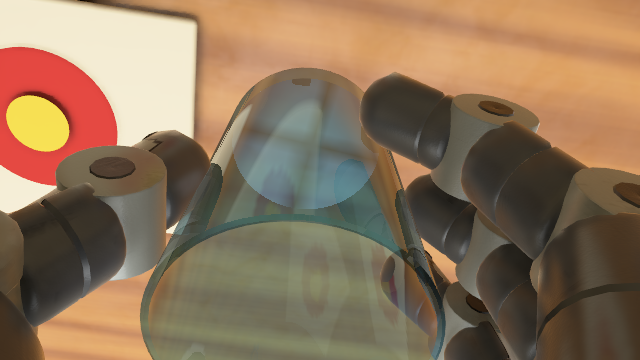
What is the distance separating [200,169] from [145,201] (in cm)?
2.6

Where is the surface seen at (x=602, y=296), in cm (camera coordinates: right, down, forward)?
(3.7, 1.5, 6.7)

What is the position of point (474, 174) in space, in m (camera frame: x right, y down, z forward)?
(0.035, -0.001, 0.114)

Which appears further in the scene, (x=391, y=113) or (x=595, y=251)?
(x=391, y=113)

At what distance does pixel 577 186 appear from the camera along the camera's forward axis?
0.091 m

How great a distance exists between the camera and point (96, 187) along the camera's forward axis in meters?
0.117

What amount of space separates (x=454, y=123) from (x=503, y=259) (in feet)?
0.121

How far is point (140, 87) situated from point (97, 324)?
0.256 meters

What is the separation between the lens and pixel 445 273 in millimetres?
451

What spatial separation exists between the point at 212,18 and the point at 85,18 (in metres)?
0.083

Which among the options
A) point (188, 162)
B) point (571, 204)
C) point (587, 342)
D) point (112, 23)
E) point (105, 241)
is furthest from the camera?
point (112, 23)

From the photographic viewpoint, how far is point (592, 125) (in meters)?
0.379

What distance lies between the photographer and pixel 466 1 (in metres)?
0.335

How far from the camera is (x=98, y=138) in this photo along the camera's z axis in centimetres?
37.6

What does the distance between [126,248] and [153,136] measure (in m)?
0.038

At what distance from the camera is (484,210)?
114mm

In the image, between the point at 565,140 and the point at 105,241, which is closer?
the point at 105,241

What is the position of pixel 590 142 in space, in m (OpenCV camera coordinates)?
(0.207, -0.029, 0.386)

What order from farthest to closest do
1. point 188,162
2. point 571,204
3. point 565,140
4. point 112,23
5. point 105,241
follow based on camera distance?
point 565,140 → point 112,23 → point 188,162 → point 105,241 → point 571,204

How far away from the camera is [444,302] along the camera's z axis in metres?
0.153

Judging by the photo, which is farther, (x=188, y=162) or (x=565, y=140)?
(x=565, y=140)

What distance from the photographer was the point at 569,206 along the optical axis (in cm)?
9.2
